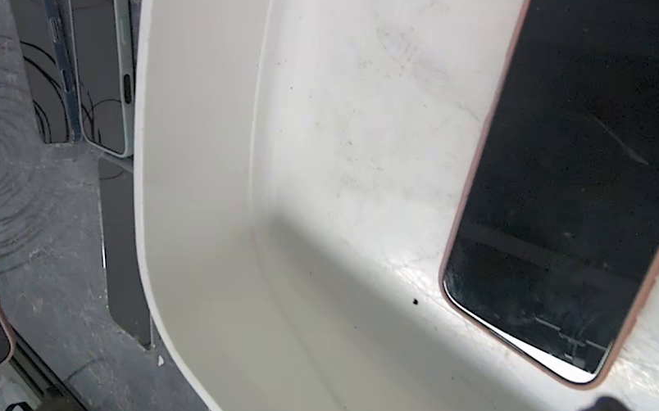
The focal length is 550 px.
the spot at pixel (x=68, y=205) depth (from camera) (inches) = 21.2
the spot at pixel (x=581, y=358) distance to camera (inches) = 8.9
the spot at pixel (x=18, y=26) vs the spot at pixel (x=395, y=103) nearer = spot at pixel (x=395, y=103)
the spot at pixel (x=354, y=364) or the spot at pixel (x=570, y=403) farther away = spot at pixel (x=354, y=364)
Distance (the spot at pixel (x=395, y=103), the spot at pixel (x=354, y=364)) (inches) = 5.3
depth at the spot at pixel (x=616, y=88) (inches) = 7.4
